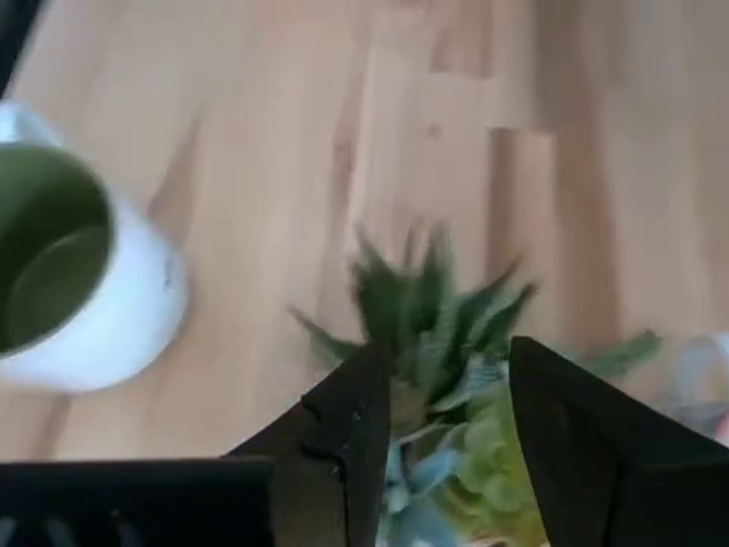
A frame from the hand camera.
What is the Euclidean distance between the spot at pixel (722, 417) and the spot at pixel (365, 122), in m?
about 0.260 m

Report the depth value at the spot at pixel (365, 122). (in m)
about 0.332 m

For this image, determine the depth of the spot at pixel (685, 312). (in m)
about 0.291 m

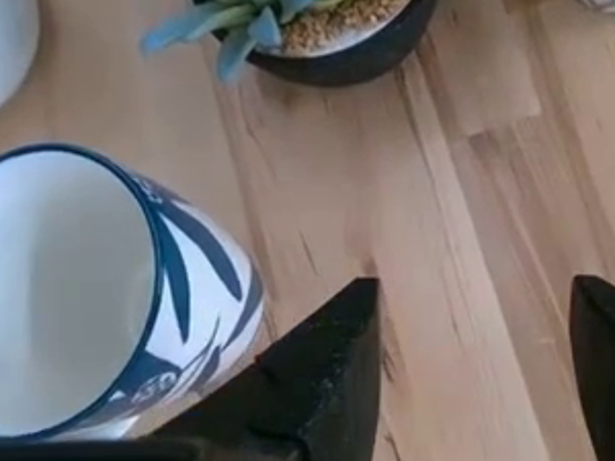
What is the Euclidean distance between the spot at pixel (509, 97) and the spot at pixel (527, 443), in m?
about 0.143 m

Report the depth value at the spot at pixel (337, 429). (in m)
about 0.069 m

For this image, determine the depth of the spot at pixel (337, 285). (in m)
about 0.286 m

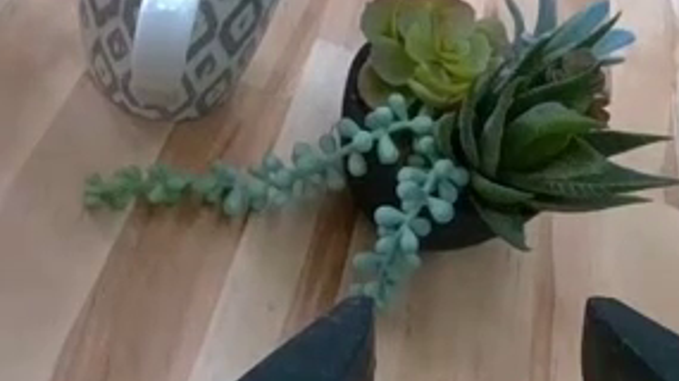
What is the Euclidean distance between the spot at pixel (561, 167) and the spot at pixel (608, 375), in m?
about 0.180 m

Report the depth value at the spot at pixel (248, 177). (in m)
about 0.327 m

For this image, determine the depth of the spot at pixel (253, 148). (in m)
about 0.349 m

